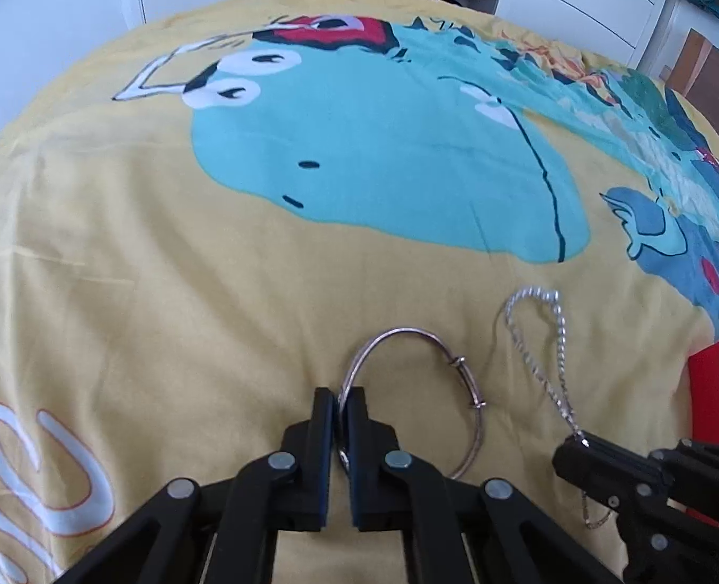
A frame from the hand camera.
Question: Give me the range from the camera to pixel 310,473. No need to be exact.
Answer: 8 cm

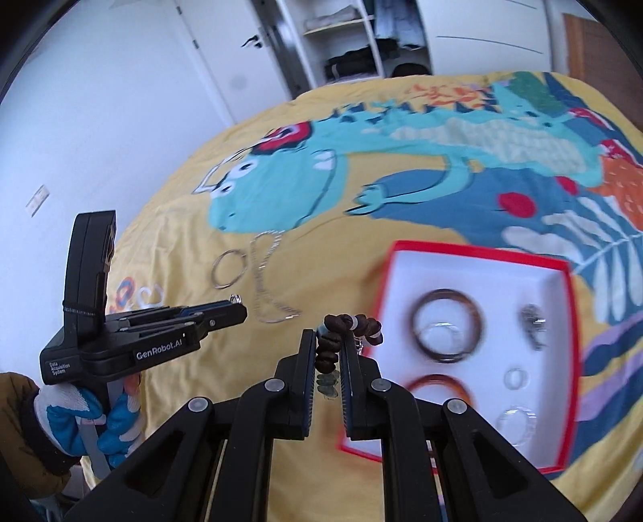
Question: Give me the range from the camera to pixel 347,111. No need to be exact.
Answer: 57 cm

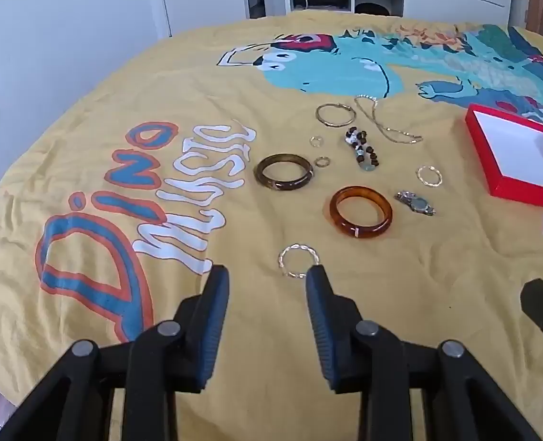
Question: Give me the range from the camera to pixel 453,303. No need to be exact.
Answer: 24 cm

